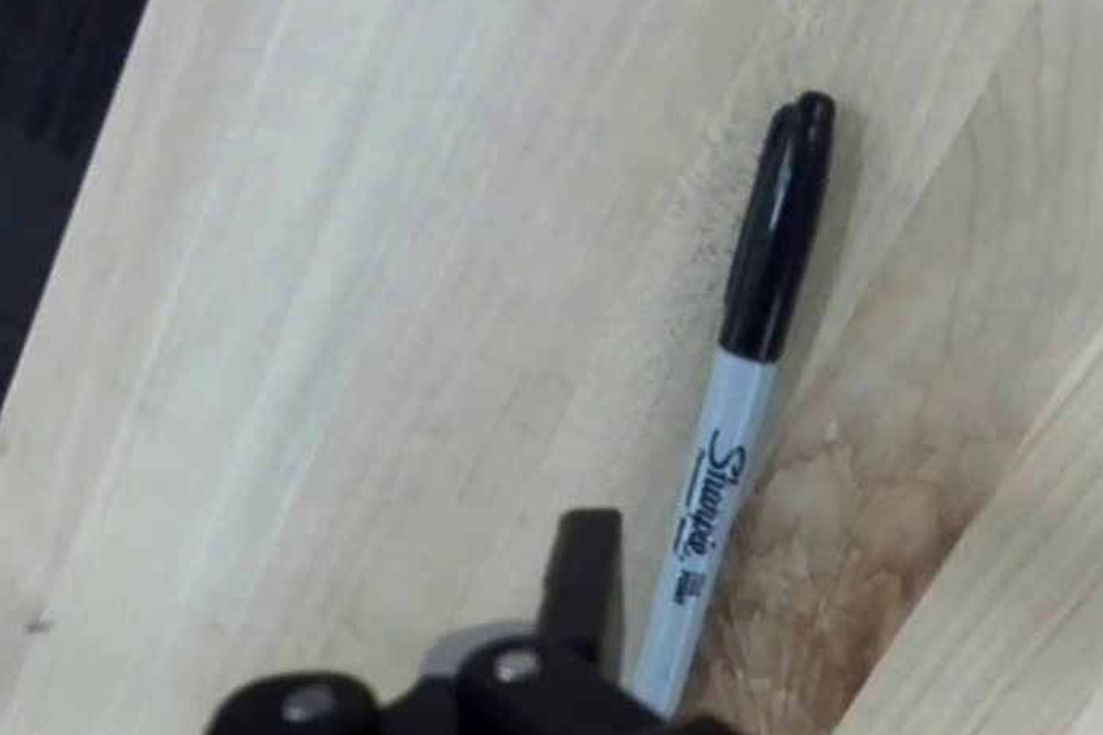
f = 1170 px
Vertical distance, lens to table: 9.2 inches
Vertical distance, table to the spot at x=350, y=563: 0.0 inches
